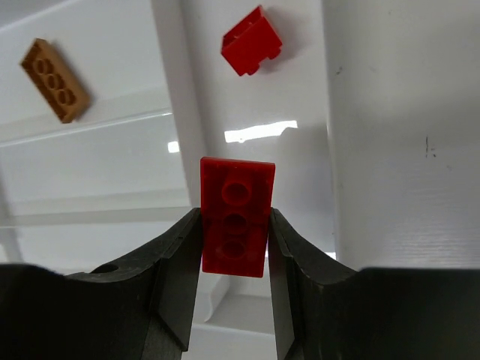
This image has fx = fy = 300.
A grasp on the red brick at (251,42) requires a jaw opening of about 32 mm.
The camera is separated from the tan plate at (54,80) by 250 mm.
